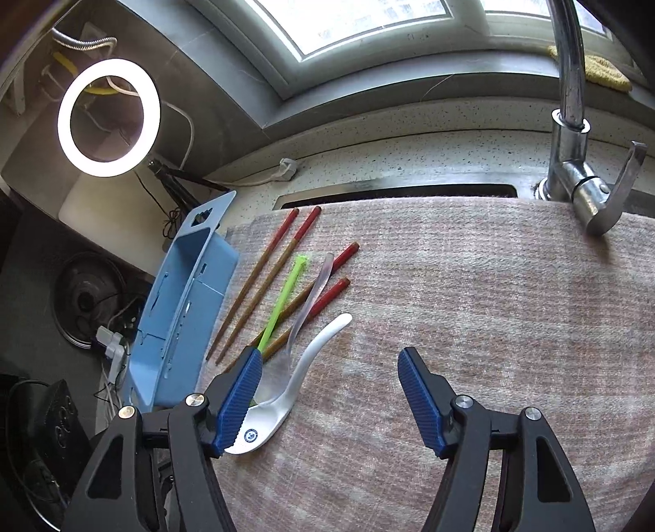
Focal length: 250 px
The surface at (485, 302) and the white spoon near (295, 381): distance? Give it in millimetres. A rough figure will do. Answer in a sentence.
distance from the surface at (485, 302) to the white spoon near (295, 381) is roughly 159 mm
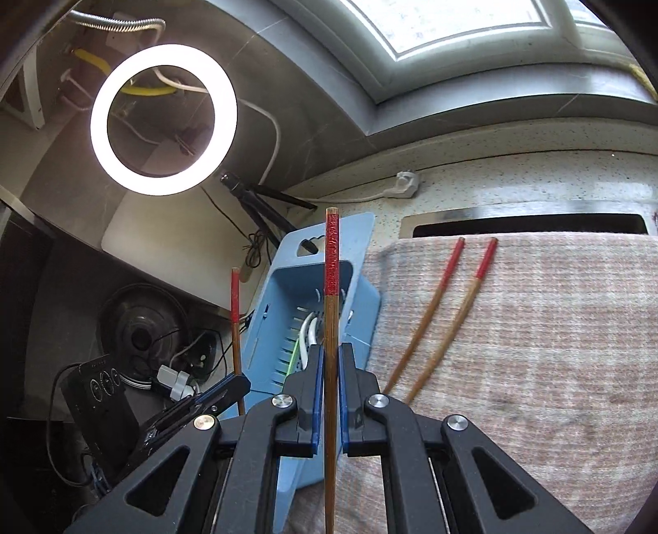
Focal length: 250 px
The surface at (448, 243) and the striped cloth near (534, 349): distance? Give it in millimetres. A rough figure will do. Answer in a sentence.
distance from the surface at (448, 243) to the striped cloth near (534, 349) is roughly 143 mm
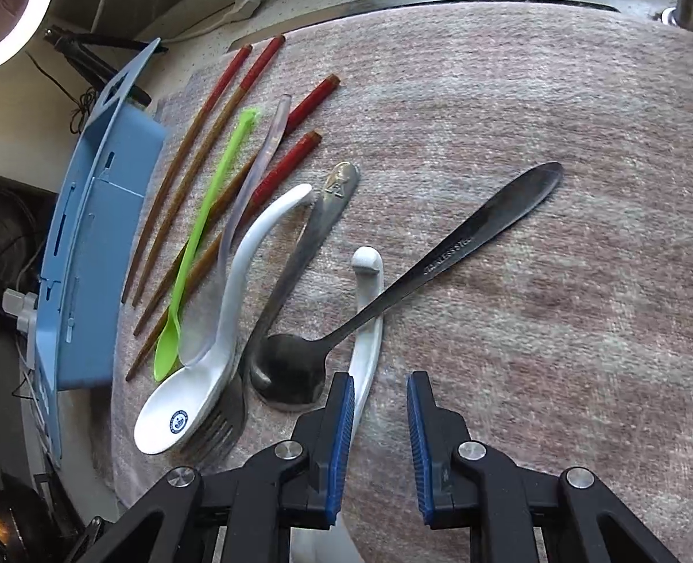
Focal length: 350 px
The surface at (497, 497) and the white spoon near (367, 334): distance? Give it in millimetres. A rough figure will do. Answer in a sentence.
distance from the surface at (497, 497) to the white spoon near (367, 334) is roughly 81 mm
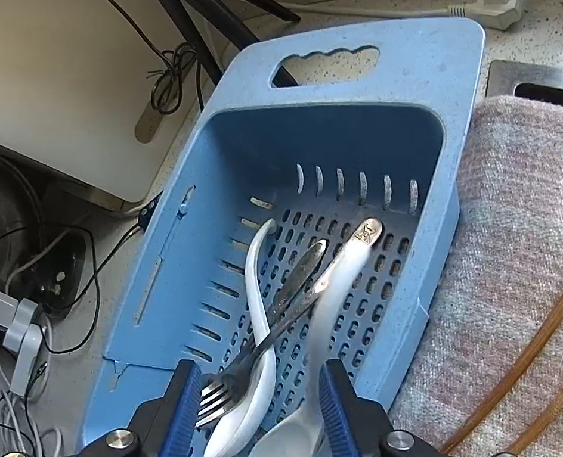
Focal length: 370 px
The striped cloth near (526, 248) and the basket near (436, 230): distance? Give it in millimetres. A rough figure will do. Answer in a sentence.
distance from the striped cloth near (526, 248) to the basket near (436, 230) is roughly 65 mm
